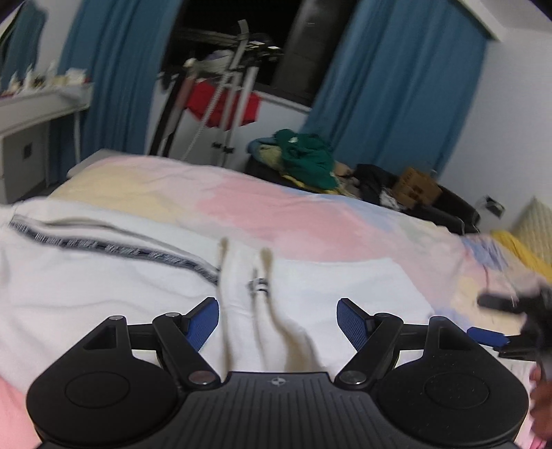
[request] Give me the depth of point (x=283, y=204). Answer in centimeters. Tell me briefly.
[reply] The range from the camera to point (x=283, y=204) is 59.5 cm.
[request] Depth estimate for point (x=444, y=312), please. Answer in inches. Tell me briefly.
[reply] The z-distance from the camera to point (x=444, y=312) is 17.2 in.
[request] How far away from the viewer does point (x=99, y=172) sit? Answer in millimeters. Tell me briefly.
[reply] Point (x=99, y=172) has a depth from the camera of 437 mm.
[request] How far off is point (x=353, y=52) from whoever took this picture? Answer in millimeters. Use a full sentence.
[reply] From the viewpoint of this photo, point (x=353, y=52) is 1355 mm away.
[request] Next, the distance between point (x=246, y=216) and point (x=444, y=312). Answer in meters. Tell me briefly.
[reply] The straight-line distance between point (x=246, y=216) and point (x=444, y=312) is 0.454 m.
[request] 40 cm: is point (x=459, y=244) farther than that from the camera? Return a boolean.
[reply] True
